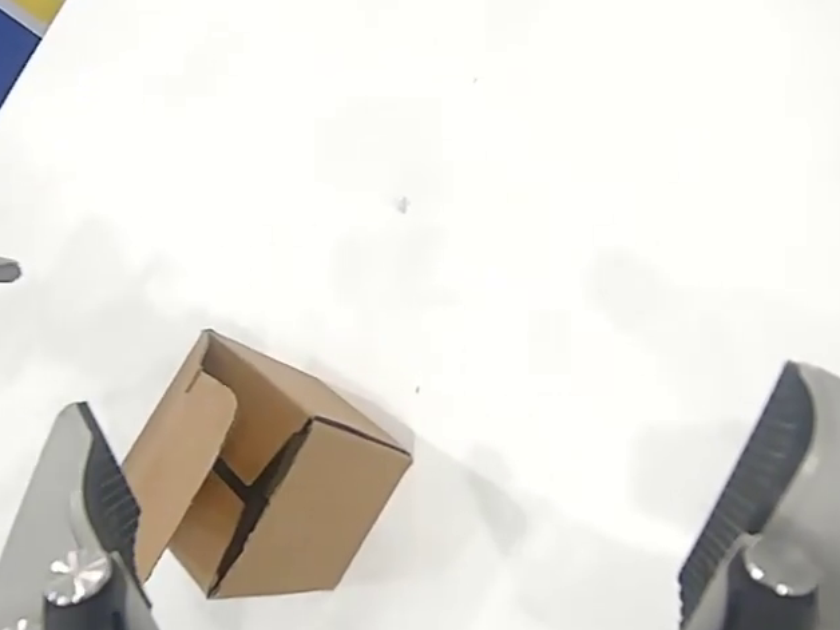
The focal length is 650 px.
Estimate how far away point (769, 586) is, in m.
0.070
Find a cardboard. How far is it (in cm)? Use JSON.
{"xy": [256, 471], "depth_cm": 25.8}
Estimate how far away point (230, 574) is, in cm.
25.6
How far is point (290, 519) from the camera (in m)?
0.265
